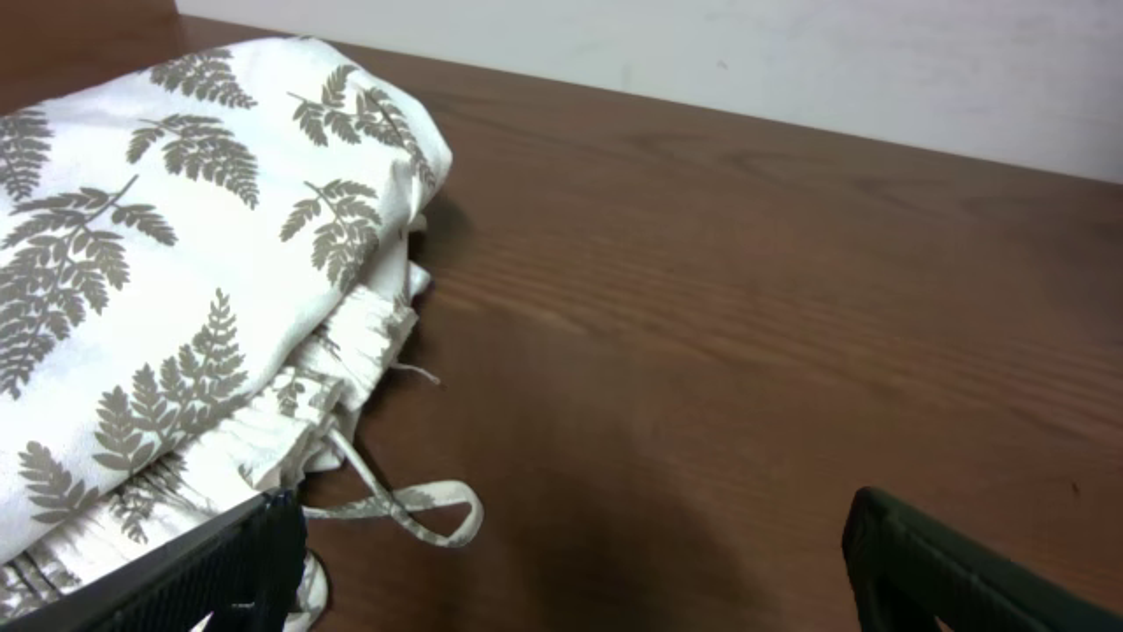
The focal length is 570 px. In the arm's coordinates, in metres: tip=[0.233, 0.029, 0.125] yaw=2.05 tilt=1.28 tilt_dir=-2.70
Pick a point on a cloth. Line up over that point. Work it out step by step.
Cloth: pixel (213, 183)
Spot straight below the gripper: below the picture
Offset right in the picture ≈ -0.146 m
Offset up in the picture ≈ 0.168 m
Picture right, in the arm's axes = (cos(yaw), sin(yaw)) = (cos(2.05), sin(2.05)) = (-0.461, 0.887)
Picture up, in the arm's axes = (-sin(yaw), cos(yaw)) = (-0.887, -0.461)
Move = offset right × picture right + offset up × picture up = -0.146 × (-0.461, 0.887) + 0.168 × (-0.887, -0.461) = (-0.082, -0.207) m
Target = tip + move = (0.233, 0.029) + (-0.082, -0.207) = (0.151, -0.178) m
Distance to move = √((-0.082)² + (-0.207)²) = 0.223 m
Lined up to begin with (within 0.02 m)? 0.223 ≥ 0.02, so no
